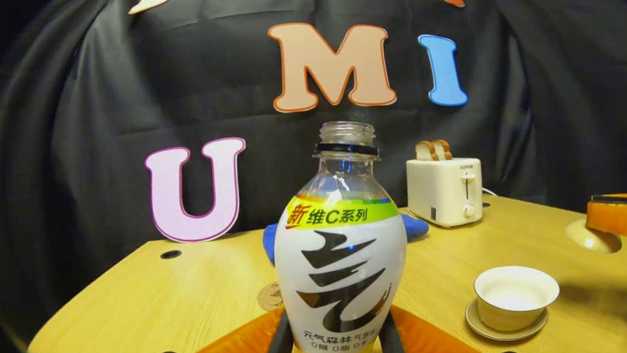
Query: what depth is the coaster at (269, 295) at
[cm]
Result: 30.9 cm.
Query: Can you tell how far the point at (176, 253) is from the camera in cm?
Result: 51.5 cm.
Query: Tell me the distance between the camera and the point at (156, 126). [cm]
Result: 60.0 cm.
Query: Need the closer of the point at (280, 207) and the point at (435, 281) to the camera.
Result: The point at (435, 281).
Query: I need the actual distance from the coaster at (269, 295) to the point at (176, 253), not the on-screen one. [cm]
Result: 33.6 cm.
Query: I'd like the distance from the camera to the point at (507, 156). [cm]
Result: 75.6 cm.
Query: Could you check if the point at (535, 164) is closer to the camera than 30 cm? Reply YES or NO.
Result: NO.
